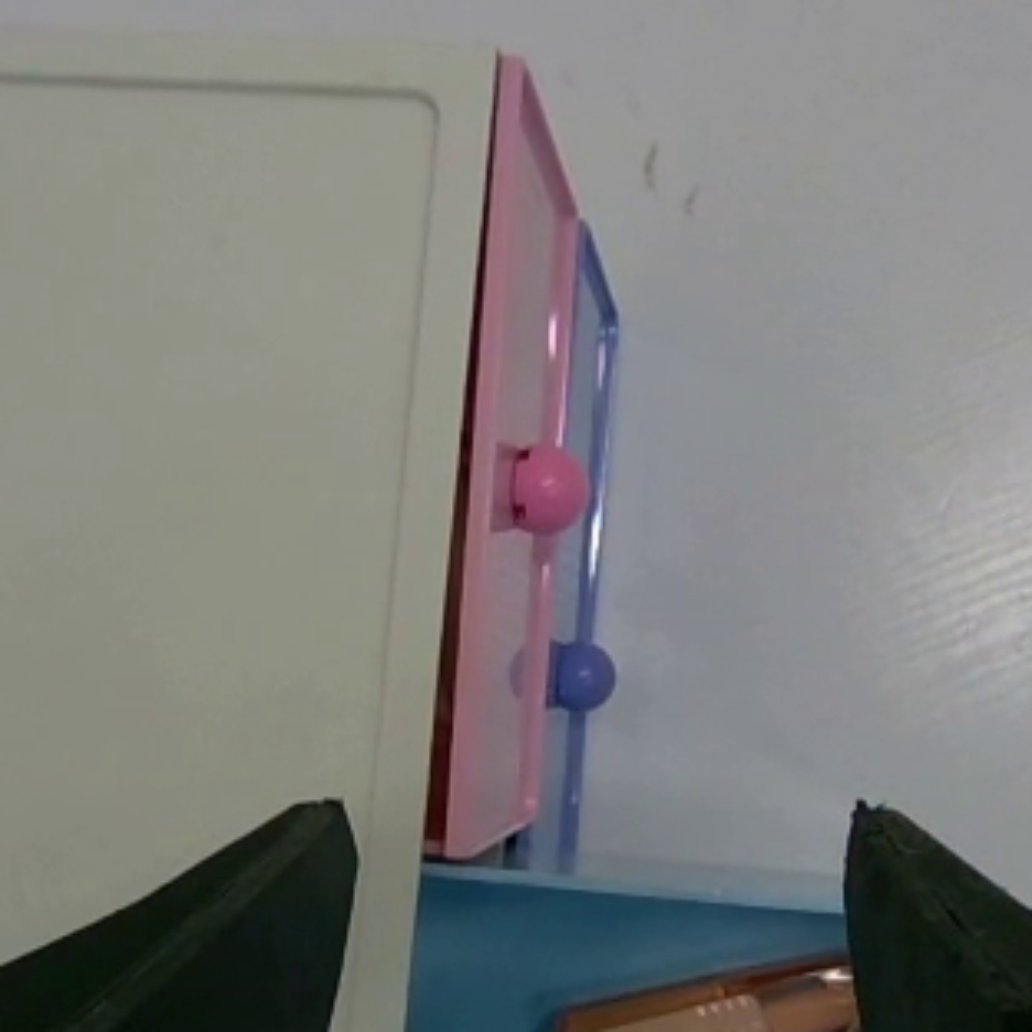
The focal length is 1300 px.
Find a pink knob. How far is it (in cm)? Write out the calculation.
Location: (547, 491)
Endpoints: (549, 444), (549, 534)
Span in the image = 534 - 444 = 90 px
Real span ≈ 1.9 cm
Depth = focal length * real span / span in the image = 1300 * 1.9 / 90 = 27.4 cm
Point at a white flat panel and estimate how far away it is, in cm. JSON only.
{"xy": [4, 540], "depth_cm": 24.6}
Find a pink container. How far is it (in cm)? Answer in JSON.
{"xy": [501, 540], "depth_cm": 25.3}
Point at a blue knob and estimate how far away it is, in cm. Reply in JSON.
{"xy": [583, 673], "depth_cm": 34.7}
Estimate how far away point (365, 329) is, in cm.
23.9
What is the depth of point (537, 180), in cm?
26.5
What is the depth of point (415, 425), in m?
0.24
